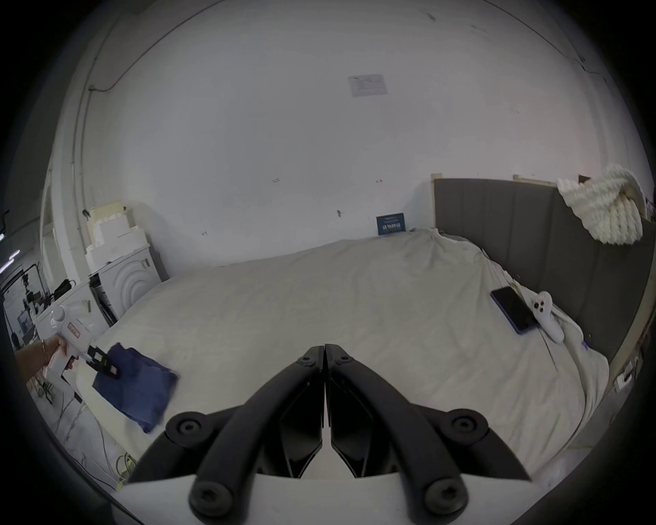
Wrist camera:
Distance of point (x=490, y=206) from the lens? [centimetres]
50.7 centimeters
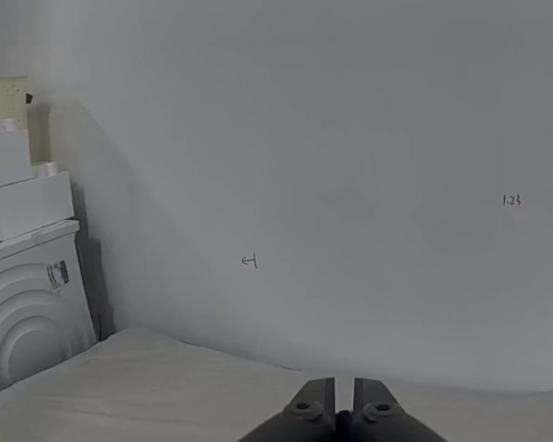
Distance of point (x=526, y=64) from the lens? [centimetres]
66.7 centimeters
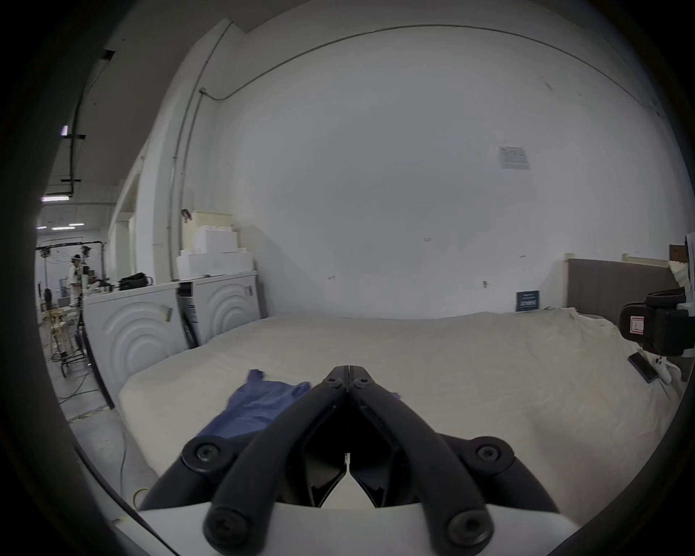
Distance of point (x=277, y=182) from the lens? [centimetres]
145.5 centimeters
